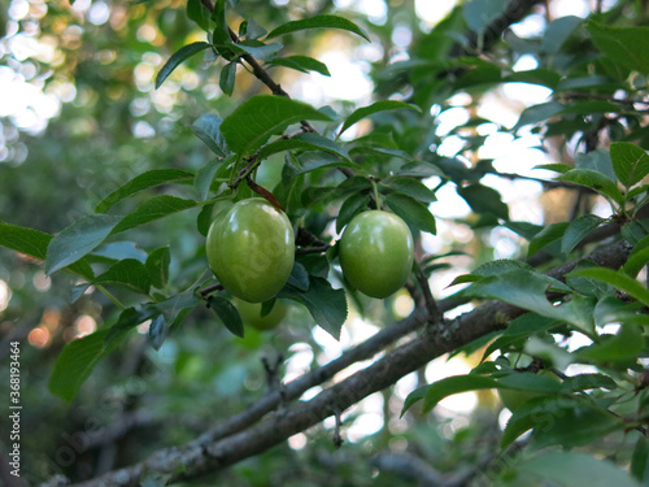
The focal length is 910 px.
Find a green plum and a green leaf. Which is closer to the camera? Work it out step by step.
Green plum: pixel (251, 249), depth ≈ 35.4 cm
Green leaf: pixel (534, 296), depth ≈ 30.1 cm
Compare the depths: 30.1 < 35.4
Closer: green leaf
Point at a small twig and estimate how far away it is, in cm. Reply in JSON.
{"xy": [428, 296], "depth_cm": 41.7}
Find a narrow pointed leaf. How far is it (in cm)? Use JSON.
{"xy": [264, 121], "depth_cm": 31.8}
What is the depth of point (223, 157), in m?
0.359
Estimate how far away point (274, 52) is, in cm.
35.9
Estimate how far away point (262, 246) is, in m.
0.356
